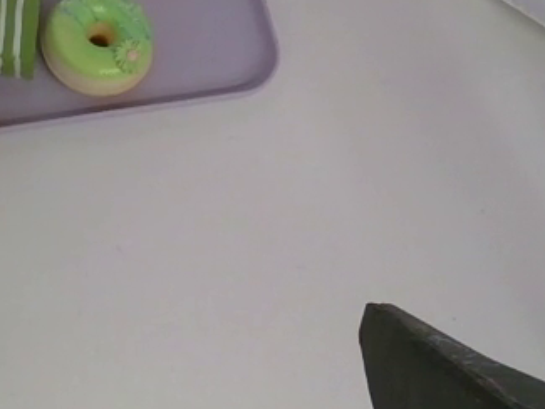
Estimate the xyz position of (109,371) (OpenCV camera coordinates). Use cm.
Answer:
(-9.5, 9.7, 40.7)

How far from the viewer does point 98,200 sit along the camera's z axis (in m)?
0.43

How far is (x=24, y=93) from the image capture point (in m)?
0.43

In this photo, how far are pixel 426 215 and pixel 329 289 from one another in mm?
92

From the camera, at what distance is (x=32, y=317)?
0.40 metres

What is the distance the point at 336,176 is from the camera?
497 mm

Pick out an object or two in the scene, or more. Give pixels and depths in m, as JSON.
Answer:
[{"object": "green doughnut", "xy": [98, 39], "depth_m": 0.439}]

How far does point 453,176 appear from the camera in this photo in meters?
0.53

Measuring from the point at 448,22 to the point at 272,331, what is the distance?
27.5 cm

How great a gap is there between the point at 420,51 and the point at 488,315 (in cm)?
19.5

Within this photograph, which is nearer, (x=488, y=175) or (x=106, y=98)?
(x=106, y=98)

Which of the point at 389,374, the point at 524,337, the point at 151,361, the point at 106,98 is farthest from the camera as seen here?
the point at 524,337

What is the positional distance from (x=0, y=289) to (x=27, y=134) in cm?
9.7

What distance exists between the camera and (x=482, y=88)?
562 millimetres

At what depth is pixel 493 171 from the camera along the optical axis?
0.55 meters

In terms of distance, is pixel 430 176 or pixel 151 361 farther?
pixel 430 176

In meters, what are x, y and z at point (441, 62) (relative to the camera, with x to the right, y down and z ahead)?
(0.120, -0.103, 0.555)

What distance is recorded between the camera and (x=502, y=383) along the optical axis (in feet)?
0.34
